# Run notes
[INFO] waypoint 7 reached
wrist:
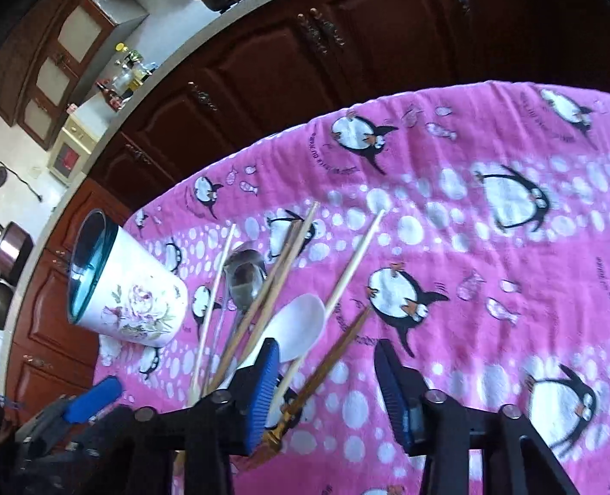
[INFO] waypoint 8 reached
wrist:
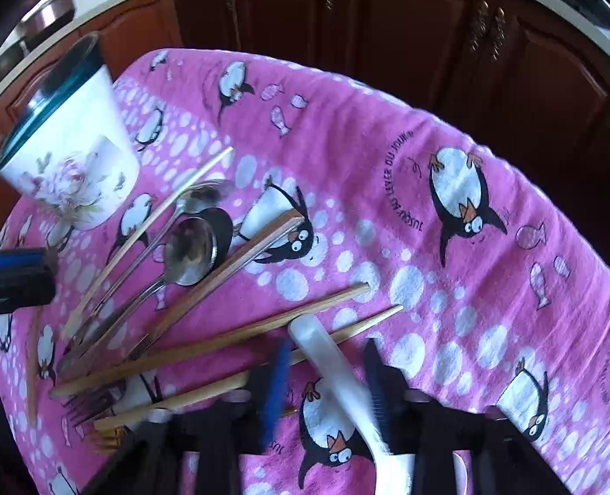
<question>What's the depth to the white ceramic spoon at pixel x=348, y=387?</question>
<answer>Around 107 mm</answer>
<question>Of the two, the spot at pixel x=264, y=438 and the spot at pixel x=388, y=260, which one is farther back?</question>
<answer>The spot at pixel x=388, y=260</answer>
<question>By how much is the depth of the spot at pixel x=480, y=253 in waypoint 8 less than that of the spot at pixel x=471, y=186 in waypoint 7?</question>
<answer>44 mm</answer>
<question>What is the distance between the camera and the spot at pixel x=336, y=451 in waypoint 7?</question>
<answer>Around 119 mm</answer>
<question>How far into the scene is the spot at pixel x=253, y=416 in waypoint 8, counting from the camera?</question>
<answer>Around 67 mm</answer>
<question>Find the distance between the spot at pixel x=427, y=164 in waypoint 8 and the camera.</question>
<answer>Around 126 mm</answer>
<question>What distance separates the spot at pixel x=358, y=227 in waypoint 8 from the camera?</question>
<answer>Around 148 mm</answer>
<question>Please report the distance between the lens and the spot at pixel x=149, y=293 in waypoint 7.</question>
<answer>Around 229 mm</answer>
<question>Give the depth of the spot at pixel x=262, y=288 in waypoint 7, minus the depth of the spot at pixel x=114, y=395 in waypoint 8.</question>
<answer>98 mm</answer>
